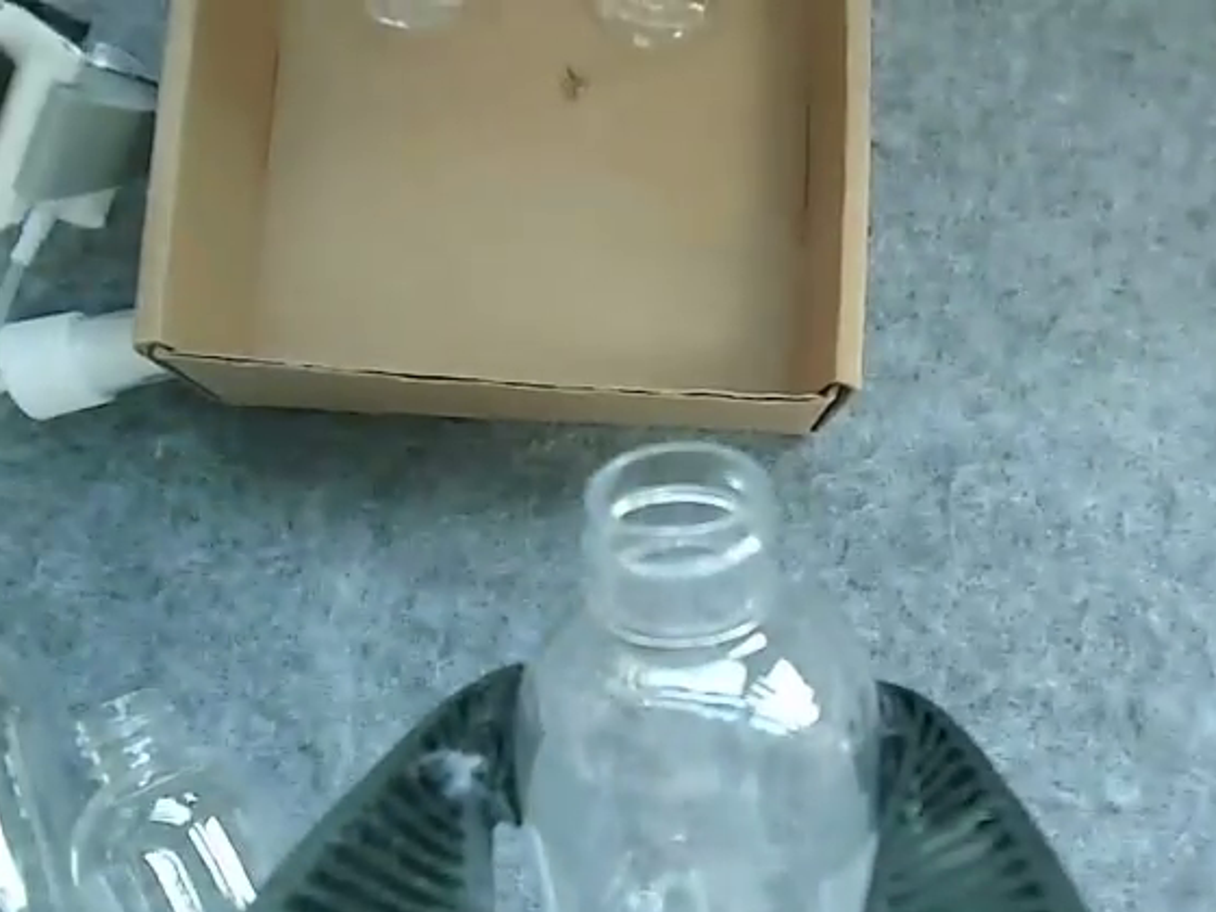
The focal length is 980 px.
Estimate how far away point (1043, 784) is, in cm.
24.0
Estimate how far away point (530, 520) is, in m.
0.243
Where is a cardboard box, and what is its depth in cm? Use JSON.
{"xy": [517, 216], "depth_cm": 25.4}
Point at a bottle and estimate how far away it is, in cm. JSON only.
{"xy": [166, 845], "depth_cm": 22.7}
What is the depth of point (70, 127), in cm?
22.1
